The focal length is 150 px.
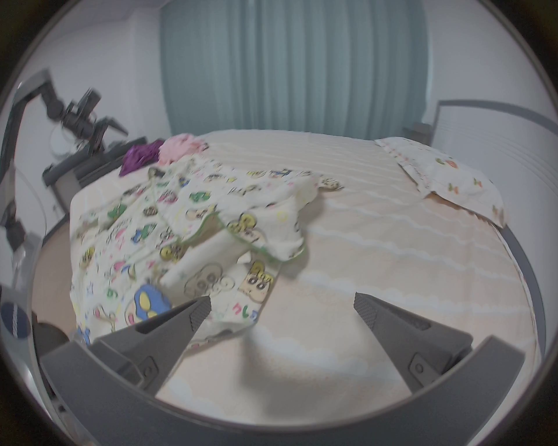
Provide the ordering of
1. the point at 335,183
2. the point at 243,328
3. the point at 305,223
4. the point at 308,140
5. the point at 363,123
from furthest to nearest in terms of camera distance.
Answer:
the point at 363,123 > the point at 308,140 > the point at 335,183 > the point at 305,223 > the point at 243,328

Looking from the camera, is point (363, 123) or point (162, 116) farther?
point (162, 116)

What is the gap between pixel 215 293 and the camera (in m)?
0.132

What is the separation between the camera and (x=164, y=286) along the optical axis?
12.4cm

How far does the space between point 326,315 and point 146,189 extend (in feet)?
1.462

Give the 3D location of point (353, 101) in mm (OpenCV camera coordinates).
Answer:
(662, -1076, 1009)

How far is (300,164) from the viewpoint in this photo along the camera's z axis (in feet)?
1.370

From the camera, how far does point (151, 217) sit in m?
0.222

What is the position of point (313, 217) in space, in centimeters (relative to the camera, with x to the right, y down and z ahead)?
(5.5, -0.9, 23.2)

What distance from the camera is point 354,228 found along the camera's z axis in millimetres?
208

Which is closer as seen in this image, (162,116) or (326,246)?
(326,246)

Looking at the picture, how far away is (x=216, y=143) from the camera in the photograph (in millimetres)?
765

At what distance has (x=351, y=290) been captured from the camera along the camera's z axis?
13.7 centimetres

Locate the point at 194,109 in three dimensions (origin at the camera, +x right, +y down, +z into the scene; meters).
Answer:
(-1.141, -1.544, 1.561)

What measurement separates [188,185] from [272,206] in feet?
0.871

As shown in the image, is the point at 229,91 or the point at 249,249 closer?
the point at 249,249

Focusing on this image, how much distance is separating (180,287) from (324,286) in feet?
0.481

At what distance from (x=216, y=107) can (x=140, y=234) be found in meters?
1.986

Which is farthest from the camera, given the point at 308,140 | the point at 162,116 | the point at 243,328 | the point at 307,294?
the point at 162,116

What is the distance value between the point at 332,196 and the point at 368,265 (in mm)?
156

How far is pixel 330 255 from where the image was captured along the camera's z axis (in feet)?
0.570

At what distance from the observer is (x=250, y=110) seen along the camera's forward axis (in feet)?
4.499

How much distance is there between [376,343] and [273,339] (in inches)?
3.58
